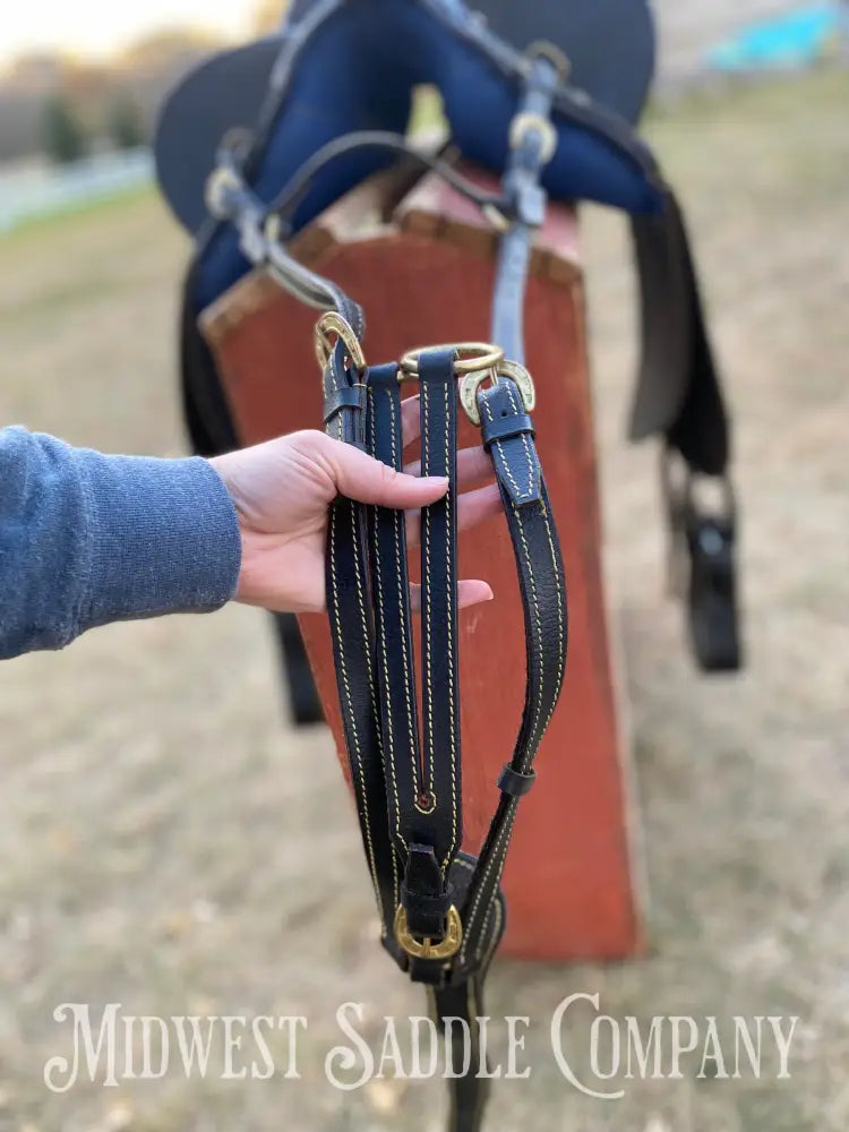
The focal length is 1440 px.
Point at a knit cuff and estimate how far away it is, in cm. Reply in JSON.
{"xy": [156, 538], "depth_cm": 85.4}
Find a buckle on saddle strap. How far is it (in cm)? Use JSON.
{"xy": [427, 941], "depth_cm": 85.7}
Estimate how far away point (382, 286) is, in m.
1.184
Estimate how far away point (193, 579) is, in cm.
87.3
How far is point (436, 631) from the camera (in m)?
0.816
